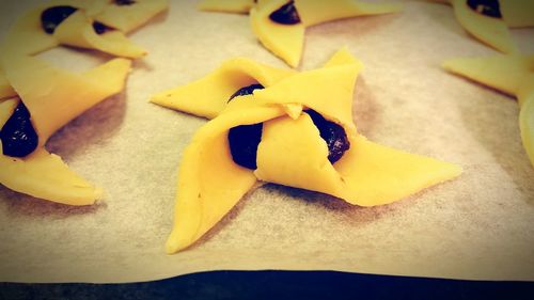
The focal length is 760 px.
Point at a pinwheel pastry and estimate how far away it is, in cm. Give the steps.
Location: (282, 143)
Endpoints: (190, 143), (459, 169)
Span in pixels = √((459 − 190)² + (169 − 143)²) = 270 px
Physical span ≈ 7.4 cm
Distance from the camera = focal length × physical span / span in pixels = 760 × 7.4 / 270 = 20.8 cm
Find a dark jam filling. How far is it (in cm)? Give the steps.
Location: (253, 136)
Endpoints: (229, 135), (347, 138)
Span in pixels = √((347 − 229)² + (138 − 135)²) = 118 px
Physical span ≈ 3.3 cm
Distance from the camera = focal length × physical span / span in pixels = 760 × 3.3 / 118 = 21.3 cm
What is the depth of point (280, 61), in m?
0.269
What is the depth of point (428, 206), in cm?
21.1
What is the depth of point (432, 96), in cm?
25.5
